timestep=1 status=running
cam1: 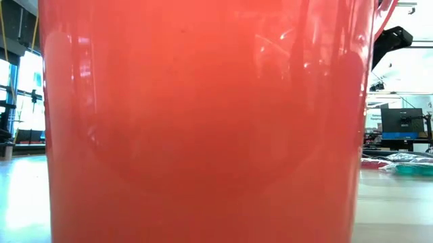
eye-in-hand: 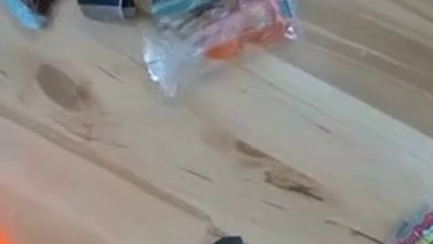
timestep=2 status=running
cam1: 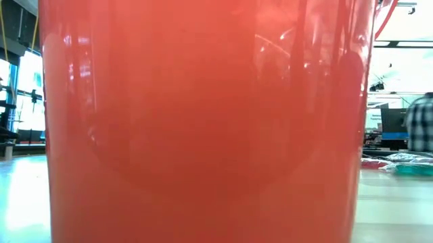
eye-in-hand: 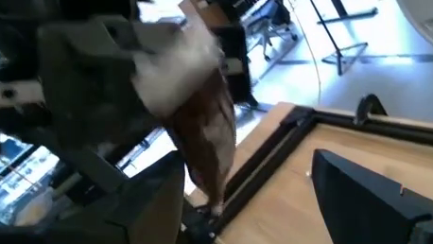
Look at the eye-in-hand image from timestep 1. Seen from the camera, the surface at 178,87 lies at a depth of 265 millimetres.
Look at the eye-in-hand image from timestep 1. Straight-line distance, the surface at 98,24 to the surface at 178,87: 51 millimetres.
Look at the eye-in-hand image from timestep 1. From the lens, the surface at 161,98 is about 270 millimetres away.
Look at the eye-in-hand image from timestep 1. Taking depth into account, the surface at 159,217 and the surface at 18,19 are 124 millimetres apart.
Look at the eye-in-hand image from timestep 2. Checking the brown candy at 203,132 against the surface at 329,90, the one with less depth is the brown candy at 203,132.
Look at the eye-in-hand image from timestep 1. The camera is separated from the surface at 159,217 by 283 millimetres.
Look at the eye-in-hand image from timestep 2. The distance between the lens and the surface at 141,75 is 111 millimetres.
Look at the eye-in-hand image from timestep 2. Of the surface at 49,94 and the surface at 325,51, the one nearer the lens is the surface at 49,94.
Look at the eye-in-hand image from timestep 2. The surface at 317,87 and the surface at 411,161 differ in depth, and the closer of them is the surface at 411,161.
